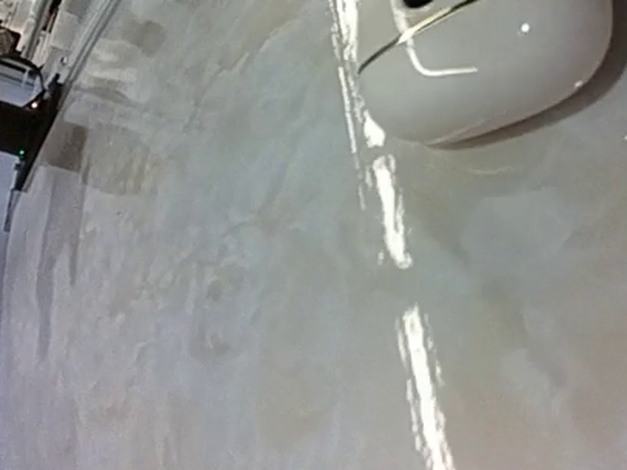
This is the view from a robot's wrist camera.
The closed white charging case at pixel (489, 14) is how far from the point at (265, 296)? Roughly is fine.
4 in
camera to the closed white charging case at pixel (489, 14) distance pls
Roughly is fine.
3 in
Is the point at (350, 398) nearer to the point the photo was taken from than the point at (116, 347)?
Yes
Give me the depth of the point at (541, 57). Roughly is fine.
3 in
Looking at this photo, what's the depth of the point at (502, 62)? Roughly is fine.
3 in
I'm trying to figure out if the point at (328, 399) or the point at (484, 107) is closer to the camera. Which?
The point at (484, 107)
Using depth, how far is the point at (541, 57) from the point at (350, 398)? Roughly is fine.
3 in
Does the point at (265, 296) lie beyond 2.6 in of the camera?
Yes
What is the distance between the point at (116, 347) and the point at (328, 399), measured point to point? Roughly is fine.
6 in
